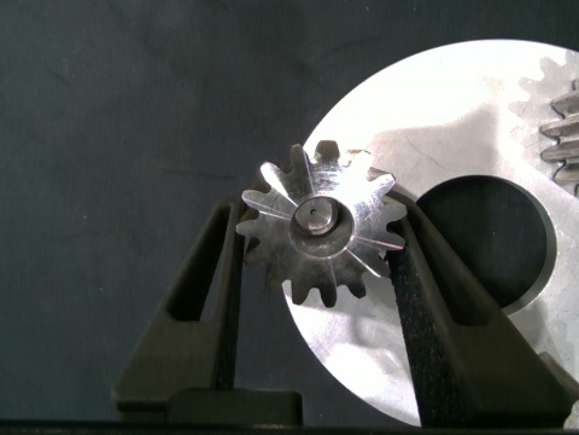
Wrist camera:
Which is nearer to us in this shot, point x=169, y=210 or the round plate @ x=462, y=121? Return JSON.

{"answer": "round plate @ x=462, y=121"}

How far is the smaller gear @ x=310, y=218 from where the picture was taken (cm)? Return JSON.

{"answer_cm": 10.7}

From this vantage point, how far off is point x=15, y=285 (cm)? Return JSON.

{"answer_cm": 17.7}

